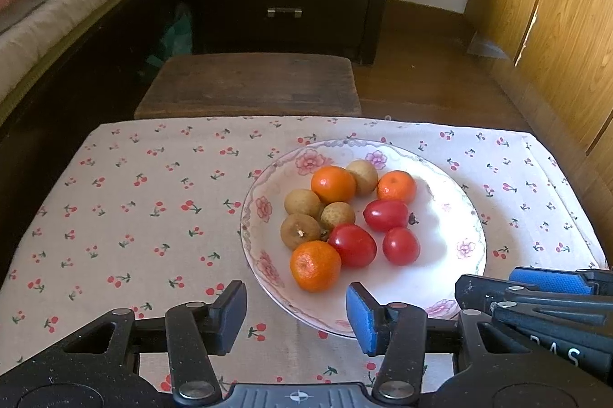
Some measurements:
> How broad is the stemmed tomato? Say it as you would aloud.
Thirty-four millimetres
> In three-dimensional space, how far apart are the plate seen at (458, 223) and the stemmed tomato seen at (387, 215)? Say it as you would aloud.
Sixty-four millimetres
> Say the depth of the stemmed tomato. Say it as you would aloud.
Two hundred forty-eight millimetres
